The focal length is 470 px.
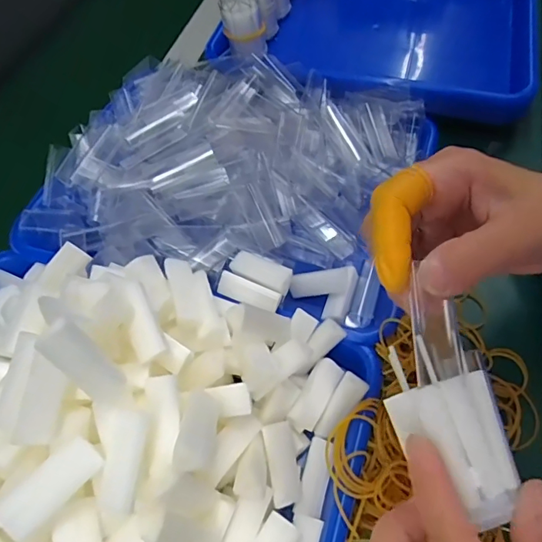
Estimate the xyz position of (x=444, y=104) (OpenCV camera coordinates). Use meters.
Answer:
(0.169, -0.161, 0.427)

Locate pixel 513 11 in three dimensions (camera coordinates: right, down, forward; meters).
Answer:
(0.297, -0.319, 0.526)

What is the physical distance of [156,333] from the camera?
270mm

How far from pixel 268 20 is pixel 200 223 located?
0.279 metres

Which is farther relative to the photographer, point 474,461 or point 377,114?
point 377,114

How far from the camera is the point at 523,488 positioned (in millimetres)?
174

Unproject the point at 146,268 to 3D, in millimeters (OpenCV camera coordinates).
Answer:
(-78, -3, 308)

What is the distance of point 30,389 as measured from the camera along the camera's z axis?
253 mm

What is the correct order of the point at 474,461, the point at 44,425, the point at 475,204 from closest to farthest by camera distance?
the point at 474,461 < the point at 475,204 < the point at 44,425

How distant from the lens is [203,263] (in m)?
0.360

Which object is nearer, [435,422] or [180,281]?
[435,422]

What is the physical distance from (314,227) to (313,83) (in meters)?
0.149

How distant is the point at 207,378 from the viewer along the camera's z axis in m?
0.287

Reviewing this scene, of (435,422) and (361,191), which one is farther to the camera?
(361,191)

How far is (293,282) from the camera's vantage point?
0.368m

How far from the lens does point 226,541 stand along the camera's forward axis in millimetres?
277

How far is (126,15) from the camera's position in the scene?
121.9 cm

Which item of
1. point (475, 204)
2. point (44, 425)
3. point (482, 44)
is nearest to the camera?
point (475, 204)

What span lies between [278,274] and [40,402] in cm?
16.4

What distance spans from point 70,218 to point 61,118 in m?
1.254

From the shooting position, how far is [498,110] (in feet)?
1.365

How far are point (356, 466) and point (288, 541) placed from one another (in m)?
0.056

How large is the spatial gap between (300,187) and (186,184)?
90 millimetres
